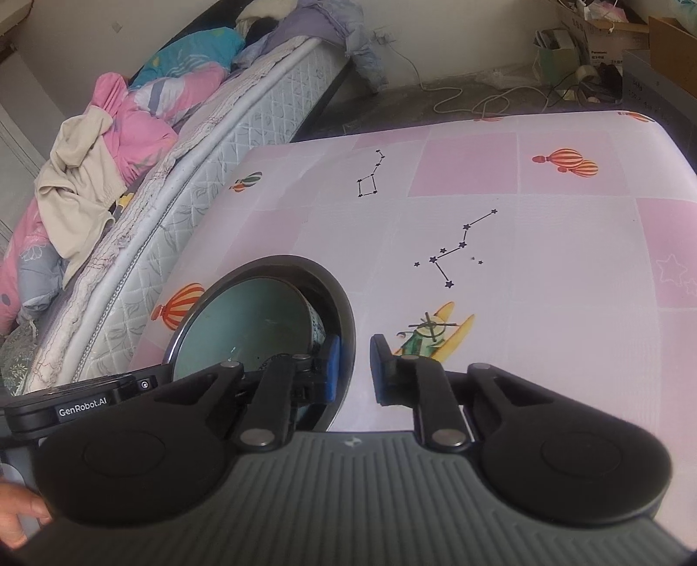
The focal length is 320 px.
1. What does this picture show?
A black gripper is in front of a pale green bowl and a dark round dish on a pink and white patterned surface, with a mattress and bedding behind.
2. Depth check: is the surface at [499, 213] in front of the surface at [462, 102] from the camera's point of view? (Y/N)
Y.
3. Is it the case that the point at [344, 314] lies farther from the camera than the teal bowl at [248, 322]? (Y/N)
N.
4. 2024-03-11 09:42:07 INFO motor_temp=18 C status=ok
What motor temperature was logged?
The logged motor temperature was 18 C.
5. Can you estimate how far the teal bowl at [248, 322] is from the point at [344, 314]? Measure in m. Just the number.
0.068
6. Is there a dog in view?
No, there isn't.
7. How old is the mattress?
I can't tell the mattress's age from the photo.
